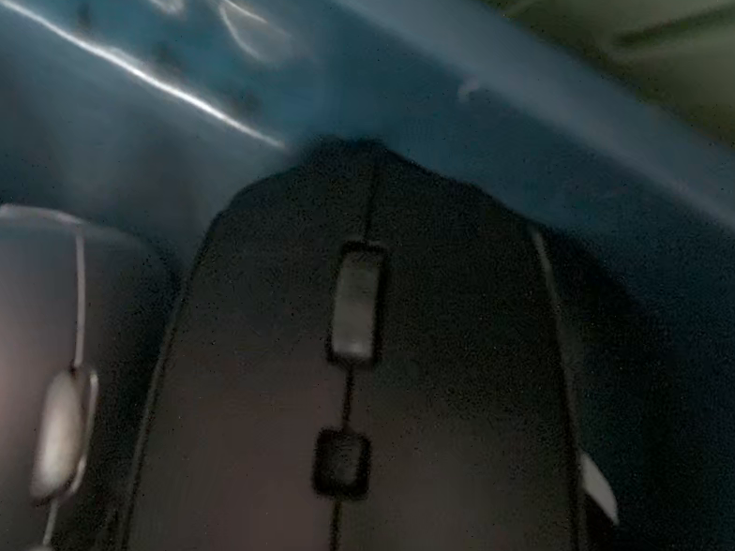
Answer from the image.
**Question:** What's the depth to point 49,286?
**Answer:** 78 millimeters

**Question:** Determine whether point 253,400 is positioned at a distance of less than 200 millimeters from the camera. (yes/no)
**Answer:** Yes

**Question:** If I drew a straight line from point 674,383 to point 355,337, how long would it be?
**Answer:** 67 millimeters

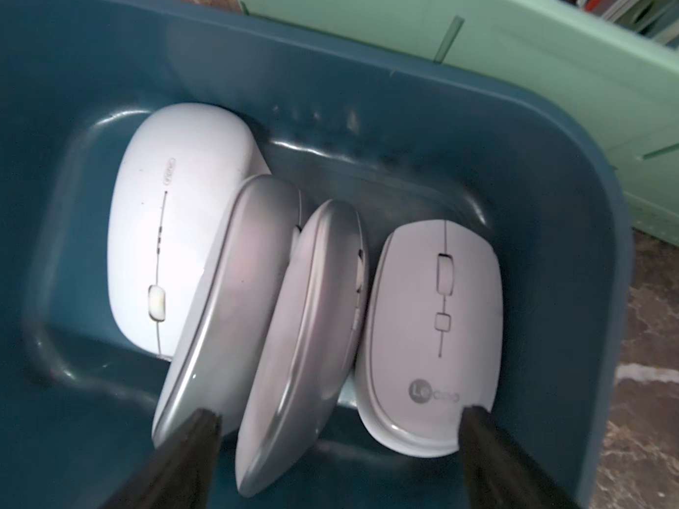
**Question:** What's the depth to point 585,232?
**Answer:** 114 millimeters

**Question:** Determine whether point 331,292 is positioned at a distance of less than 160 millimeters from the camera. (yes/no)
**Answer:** Yes

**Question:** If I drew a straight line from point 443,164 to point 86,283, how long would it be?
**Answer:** 182 millimeters

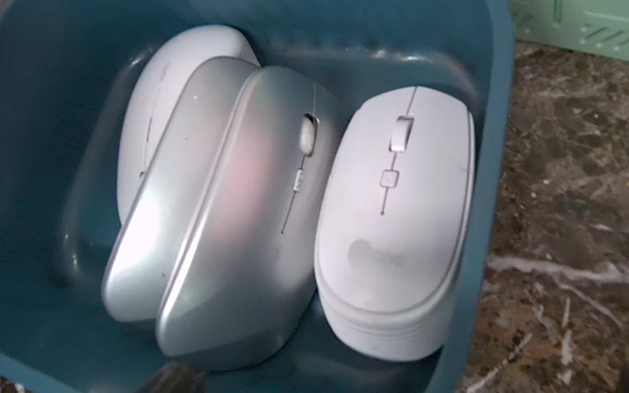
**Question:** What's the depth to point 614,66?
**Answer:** 154 millimeters

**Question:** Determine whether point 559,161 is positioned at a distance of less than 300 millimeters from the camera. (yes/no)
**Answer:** Yes

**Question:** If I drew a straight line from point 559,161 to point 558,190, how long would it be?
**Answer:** 11 millimeters

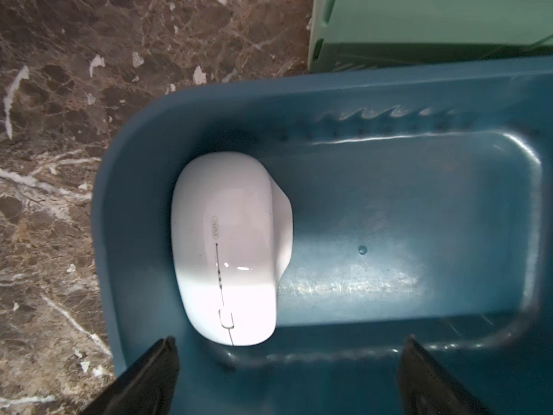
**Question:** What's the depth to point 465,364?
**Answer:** 160 millimeters

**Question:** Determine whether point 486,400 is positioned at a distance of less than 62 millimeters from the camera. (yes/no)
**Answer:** No

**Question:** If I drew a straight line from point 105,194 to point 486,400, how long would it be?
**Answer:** 214 millimeters

